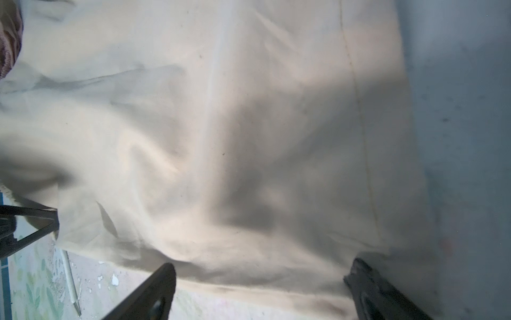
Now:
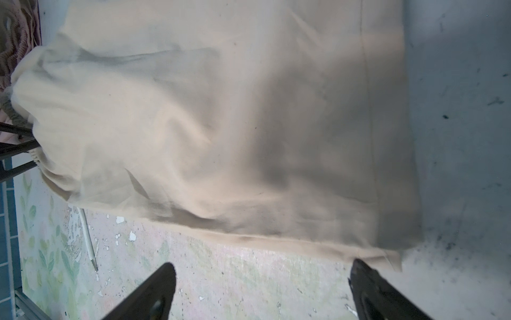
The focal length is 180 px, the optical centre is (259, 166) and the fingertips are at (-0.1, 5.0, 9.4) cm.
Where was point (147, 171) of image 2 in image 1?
[118, 204]
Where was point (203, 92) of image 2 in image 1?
[168, 114]
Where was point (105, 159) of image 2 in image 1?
[77, 191]
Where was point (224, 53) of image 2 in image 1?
[190, 68]
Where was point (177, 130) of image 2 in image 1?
[141, 158]
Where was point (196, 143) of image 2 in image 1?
[162, 173]
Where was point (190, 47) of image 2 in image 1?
[154, 65]
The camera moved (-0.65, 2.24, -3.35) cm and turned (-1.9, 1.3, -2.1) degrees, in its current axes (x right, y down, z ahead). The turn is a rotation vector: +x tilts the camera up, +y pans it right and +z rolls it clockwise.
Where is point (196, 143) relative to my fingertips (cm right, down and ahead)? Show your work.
Same point in image 1: (162, 173)
Lens distortion: small, but non-square pixels can throw off triangulation
Estimated depth ~ 15.9 cm
Right of the camera = (x - centre x) * depth / focal length = (196 - 259) * 15.9 / 180 = -5.6 cm
Down from the camera = (y - centre y) * depth / focal length = (143 - 166) * 15.9 / 180 = -2.0 cm
From the fingertips = (right, down, depth) - fingertips = (-5.6, -2.0, 15.9) - (-0.1, 5.0, 9.4) = (-5.5, -7.0, 6.5) cm
Between the fingers? no
